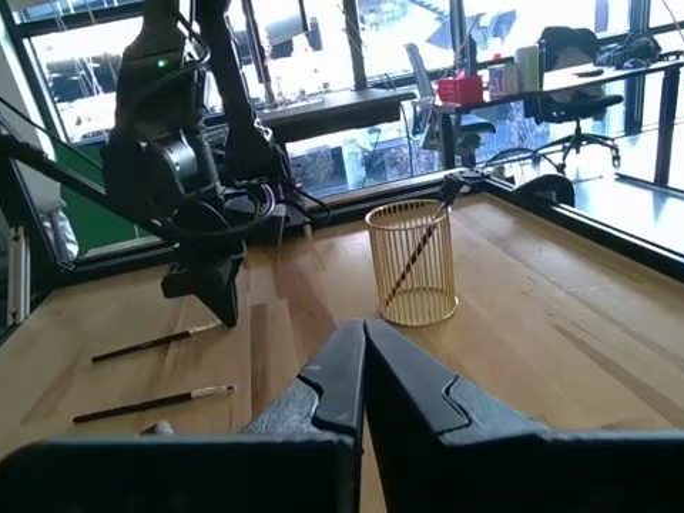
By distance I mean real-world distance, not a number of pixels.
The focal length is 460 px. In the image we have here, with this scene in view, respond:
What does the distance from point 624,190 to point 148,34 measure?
11.195 feet

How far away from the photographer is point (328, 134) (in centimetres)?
121.1

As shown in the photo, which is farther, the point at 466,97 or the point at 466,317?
the point at 466,97

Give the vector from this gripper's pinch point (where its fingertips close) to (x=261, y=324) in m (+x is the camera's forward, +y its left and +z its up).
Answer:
(0.385, 0.092, -0.053)

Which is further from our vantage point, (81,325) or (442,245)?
(81,325)

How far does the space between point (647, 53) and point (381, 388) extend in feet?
10.911

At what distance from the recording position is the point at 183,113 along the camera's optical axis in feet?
1.305

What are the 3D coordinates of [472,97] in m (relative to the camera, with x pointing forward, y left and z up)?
(2.548, -0.703, 0.860)

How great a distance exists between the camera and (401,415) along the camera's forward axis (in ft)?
0.245

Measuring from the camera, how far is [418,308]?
43.9 cm

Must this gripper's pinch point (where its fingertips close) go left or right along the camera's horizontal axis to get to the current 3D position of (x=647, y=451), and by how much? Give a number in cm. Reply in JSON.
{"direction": "right", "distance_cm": 1.8}

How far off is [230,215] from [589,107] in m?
3.469

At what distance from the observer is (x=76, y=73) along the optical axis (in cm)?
280.7

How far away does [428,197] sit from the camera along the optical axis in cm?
79.9

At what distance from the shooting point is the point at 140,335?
1.685 feet

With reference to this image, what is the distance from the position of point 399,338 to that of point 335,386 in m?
0.026

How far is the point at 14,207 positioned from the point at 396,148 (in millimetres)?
2973

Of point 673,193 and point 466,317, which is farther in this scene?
point 673,193

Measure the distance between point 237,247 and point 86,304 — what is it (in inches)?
11.18

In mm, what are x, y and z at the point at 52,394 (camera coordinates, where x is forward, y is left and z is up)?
(431, 279, -132)

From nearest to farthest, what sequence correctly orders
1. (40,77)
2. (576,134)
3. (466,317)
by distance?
(466,317)
(40,77)
(576,134)

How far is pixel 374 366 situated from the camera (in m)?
0.089

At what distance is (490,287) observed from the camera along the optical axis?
0.489 meters

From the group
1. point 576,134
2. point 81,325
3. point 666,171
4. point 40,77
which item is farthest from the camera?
point 576,134

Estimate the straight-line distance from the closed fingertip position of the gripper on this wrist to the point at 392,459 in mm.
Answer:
33

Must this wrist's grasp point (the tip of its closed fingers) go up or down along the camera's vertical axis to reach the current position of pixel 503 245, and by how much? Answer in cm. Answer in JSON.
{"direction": "up", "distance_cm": 3.2}

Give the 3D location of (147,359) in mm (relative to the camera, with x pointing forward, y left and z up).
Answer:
(462, 198, -105)
